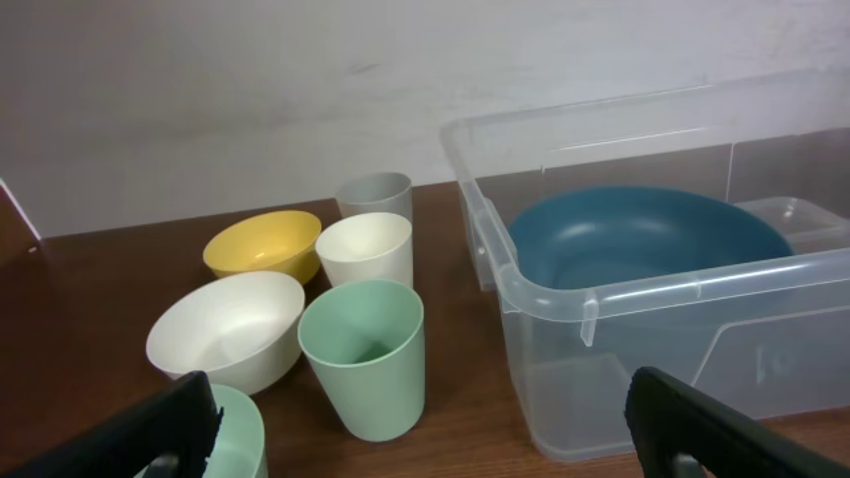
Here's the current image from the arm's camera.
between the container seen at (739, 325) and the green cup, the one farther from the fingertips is the green cup.
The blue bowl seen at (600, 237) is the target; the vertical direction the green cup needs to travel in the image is up.
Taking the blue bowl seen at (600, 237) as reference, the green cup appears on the left side in the photo.
